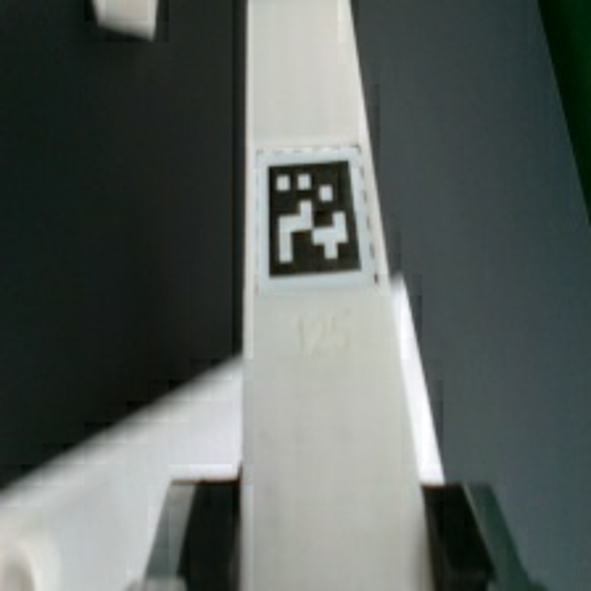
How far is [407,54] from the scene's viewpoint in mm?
280

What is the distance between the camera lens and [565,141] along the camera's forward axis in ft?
1.00

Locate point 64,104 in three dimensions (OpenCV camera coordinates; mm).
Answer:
(-129, -57, 229)

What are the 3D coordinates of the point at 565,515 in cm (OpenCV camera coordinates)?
(18.1, 8.6, 28.4)

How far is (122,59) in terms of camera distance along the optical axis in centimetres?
23.7

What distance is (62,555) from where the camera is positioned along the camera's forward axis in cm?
21.1

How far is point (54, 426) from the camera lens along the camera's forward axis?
0.717 feet

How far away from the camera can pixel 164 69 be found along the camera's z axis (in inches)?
9.51

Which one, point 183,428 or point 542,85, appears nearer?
point 183,428

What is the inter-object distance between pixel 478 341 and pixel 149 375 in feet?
0.68

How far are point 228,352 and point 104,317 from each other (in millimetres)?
67

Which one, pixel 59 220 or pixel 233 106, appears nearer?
pixel 59 220

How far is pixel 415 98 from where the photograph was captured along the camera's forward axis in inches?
10.97

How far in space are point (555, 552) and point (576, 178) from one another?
0.15 metres

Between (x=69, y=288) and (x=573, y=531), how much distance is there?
0.33 meters

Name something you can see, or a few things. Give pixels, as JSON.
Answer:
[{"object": "leg", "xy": [323, 344]}]

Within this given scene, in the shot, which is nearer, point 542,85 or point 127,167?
point 127,167

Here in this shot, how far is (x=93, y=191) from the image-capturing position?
22.9cm
